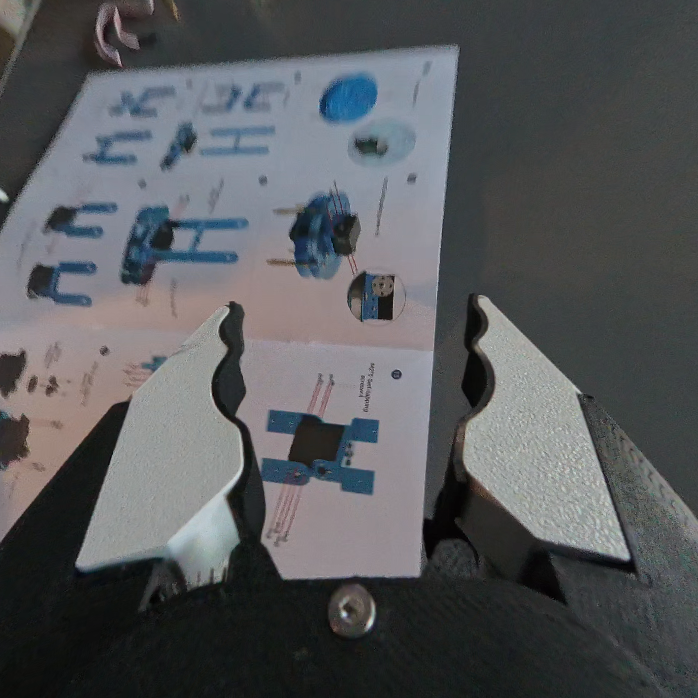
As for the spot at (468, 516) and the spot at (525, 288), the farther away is the spot at (525, 288).
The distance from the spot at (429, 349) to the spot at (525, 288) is 5.9 centimeters.
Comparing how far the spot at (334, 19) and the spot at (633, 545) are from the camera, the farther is the spot at (334, 19).
